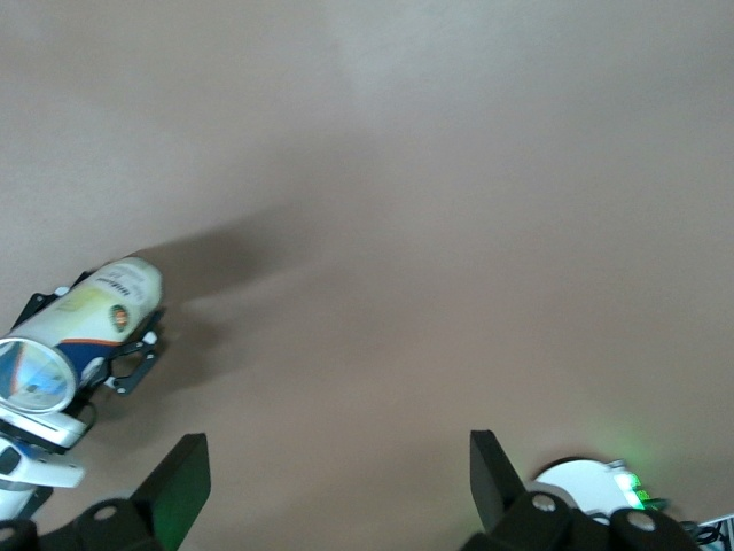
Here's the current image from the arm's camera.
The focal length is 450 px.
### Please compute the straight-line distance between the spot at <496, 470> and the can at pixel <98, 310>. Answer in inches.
16.6 in

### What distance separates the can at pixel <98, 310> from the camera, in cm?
42.1 cm

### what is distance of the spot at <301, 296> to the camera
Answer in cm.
57.0 cm

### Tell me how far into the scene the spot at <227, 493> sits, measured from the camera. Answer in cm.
69.5 cm

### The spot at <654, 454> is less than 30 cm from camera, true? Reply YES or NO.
NO

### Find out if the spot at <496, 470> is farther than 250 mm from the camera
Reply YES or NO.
NO

